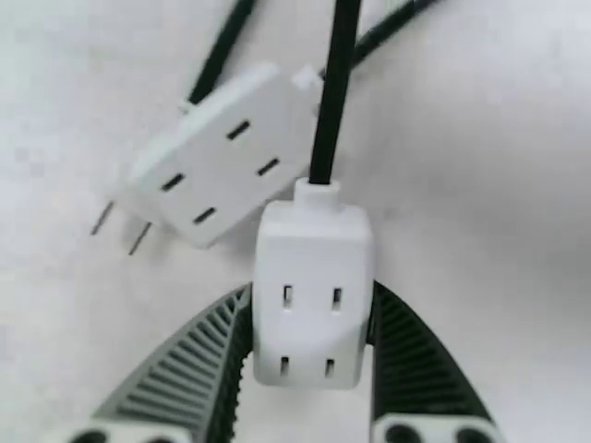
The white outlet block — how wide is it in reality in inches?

1.2 inches

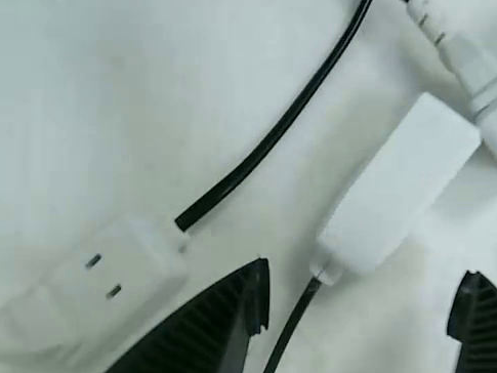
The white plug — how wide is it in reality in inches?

0.8 inches

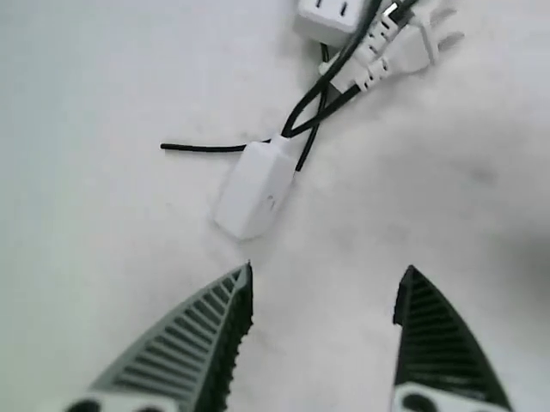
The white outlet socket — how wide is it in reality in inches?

1.3 inches

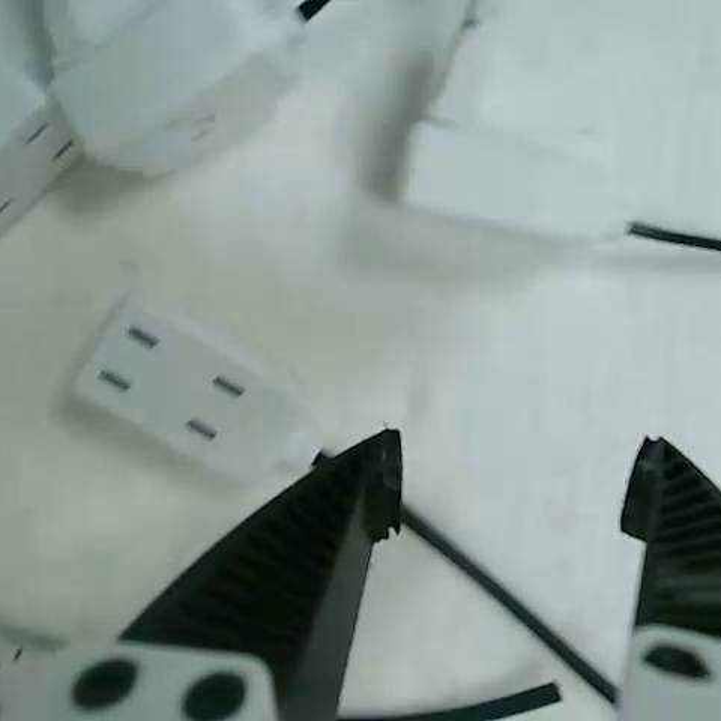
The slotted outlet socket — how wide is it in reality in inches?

1.2 inches

